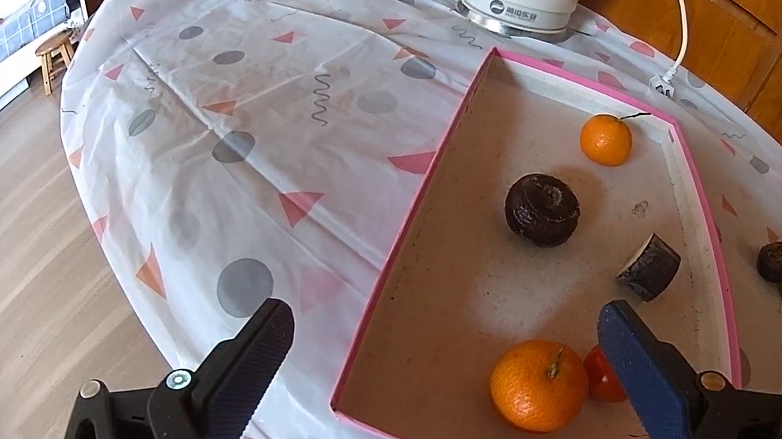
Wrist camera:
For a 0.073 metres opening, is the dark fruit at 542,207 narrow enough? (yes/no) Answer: Yes
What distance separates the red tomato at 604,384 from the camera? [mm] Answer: 130 millimetres
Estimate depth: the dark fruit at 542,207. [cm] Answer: 18 centimetres
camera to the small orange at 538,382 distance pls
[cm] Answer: 11 centimetres
